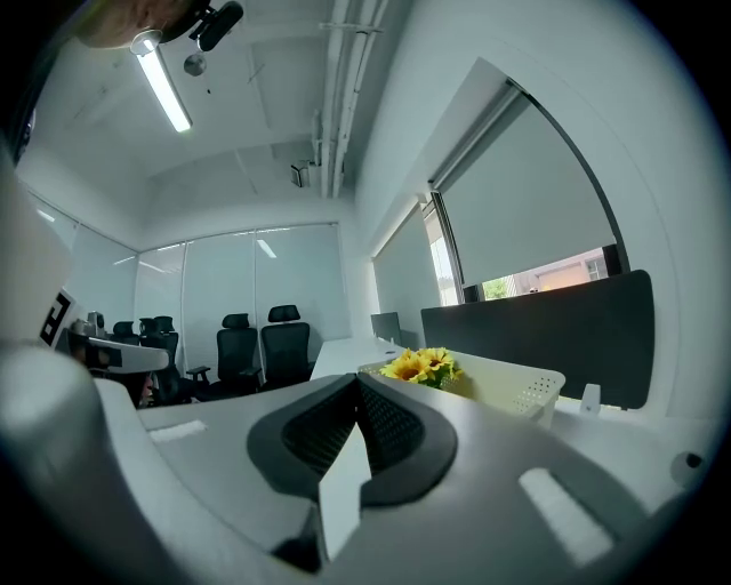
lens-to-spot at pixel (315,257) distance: 7 feet.
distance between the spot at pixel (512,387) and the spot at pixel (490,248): 2 feet.
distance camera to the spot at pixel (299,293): 7 feet.
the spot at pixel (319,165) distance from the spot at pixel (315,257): 4 feet.
